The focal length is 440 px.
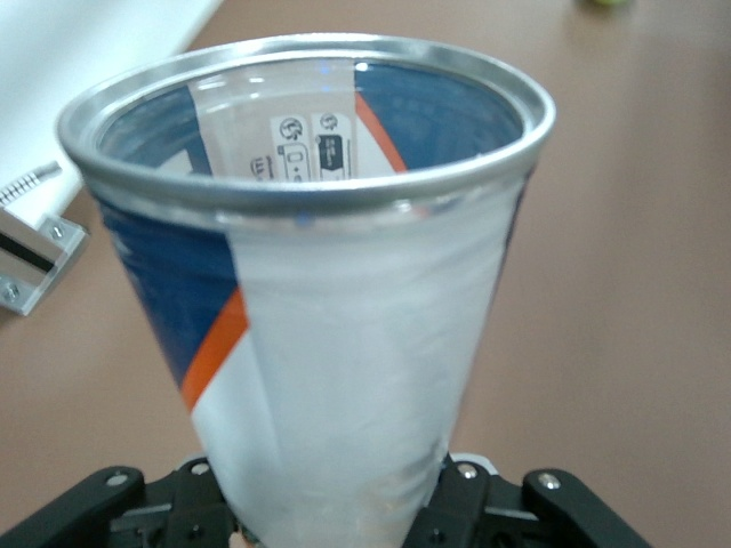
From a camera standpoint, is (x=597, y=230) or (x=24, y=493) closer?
(x=24, y=493)

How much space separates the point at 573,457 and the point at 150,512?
28.6 centimetres

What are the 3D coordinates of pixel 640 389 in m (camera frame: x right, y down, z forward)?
(0.194, 0.080, 0.315)

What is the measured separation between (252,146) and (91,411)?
28.3cm

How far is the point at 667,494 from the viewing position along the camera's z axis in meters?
0.291

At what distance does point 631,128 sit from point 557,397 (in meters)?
0.257

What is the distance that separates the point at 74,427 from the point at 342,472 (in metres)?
0.310

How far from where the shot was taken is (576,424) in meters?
0.307

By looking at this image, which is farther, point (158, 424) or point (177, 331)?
point (158, 424)

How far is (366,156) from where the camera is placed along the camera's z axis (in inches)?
5.50

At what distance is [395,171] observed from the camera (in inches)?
5.51

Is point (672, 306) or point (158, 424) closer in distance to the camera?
point (158, 424)

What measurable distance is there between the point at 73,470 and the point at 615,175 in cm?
47.8

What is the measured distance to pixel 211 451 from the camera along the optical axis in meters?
0.098

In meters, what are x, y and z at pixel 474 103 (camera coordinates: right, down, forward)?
(0.029, -0.048, 0.122)

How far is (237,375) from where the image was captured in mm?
81

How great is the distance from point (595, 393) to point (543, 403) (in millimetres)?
39

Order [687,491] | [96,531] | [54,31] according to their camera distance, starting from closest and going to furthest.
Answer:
[96,531] < [687,491] < [54,31]

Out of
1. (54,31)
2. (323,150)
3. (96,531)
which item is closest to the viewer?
(96,531)

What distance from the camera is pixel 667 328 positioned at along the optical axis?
0.330m

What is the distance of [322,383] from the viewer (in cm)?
8.0

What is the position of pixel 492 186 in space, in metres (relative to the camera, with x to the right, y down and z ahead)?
(0.022, -0.016, 0.078)

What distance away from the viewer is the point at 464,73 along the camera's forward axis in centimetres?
12.2
